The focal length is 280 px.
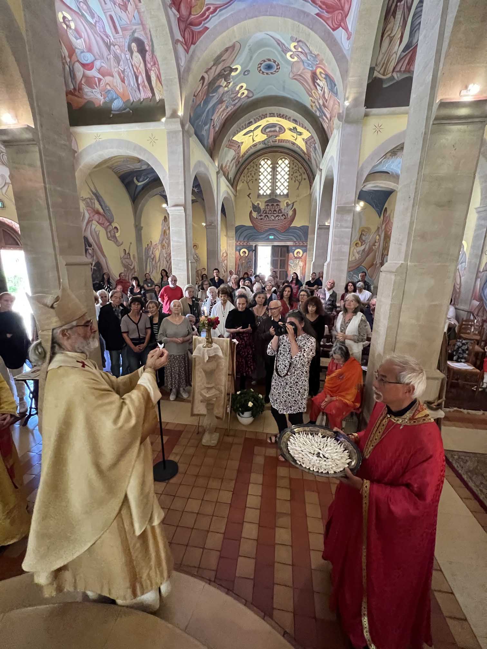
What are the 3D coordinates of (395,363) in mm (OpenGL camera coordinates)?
(891, -231, -1633)

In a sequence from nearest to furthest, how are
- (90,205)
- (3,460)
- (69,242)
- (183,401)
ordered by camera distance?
(3,460) < (69,242) < (183,401) < (90,205)

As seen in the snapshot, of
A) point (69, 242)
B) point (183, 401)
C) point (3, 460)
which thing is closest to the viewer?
point (3, 460)

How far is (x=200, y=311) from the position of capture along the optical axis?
317 inches

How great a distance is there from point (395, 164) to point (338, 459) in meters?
14.8

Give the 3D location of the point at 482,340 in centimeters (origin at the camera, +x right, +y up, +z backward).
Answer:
(561, -38, -655)

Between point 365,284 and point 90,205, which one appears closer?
point 365,284

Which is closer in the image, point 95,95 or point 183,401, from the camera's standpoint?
point 183,401

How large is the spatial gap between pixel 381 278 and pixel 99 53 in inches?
420

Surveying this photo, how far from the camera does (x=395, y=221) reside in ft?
11.8

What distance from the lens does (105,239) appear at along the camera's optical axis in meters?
13.4

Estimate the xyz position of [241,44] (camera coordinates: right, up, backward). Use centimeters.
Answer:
(-7, 889, -884)

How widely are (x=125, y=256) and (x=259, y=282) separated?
8.47 metres

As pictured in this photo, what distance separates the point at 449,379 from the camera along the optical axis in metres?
5.39

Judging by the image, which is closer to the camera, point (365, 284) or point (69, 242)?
point (69, 242)

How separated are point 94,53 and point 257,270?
13893mm

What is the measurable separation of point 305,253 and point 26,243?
704 inches

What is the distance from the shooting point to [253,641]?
71.2 inches

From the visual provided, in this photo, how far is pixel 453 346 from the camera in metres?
6.07

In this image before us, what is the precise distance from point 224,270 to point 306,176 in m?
8.19

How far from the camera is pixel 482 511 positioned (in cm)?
291

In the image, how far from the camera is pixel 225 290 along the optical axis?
5242 mm

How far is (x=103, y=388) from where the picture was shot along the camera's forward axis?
4.98 feet
